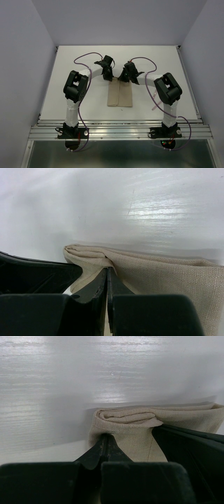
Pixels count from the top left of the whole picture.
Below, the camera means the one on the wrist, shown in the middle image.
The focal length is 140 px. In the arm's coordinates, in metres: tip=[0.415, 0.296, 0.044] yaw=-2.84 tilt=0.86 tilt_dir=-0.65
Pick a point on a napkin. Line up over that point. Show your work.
Napkin: at (165, 273)
Where the gripper would land: (115, 267)
Error right in the picture ≈ 0.059 m
Error up in the picture ≈ 0.009 m, ignoring height (the point only appears below the landing spot because of the viewpoint)
Picture right, in the arm's axes = (cos(yaw), sin(yaw)) = (cos(-2.84), sin(-2.84)) = (-0.955, -0.297)
Picture up, in the arm's axes = (-sin(yaw), cos(yaw)) = (0.297, -0.955)
Move = error right × picture right + error up × picture up = 0.059 × (-0.955, -0.297) + 0.009 × (0.297, -0.955) = (-0.054, -0.026) m
Goal = tip + move = (0.415, 0.296) + (-0.054, -0.026) = (0.361, 0.270) m
Distance to move = √((-0.054)² + (-0.026)²) = 0.060 m
Lined up to begin with (within 0.02 m)? 0.060 ≥ 0.02, so no
